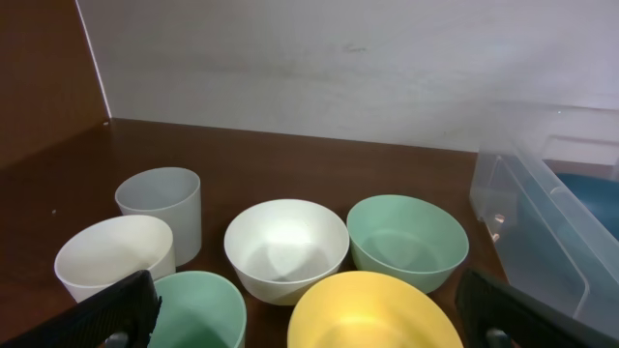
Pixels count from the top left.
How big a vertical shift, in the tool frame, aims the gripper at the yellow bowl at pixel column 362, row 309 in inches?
5.8 inches down
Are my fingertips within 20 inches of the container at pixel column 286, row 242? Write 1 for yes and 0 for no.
1
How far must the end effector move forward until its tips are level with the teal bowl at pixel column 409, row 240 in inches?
about 8.9 inches
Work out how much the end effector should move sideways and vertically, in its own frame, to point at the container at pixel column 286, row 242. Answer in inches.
1.1 inches to the left / 6.0 inches down
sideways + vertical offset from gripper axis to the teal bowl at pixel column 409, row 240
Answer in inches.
4.5 inches to the right / 6.2 inches down
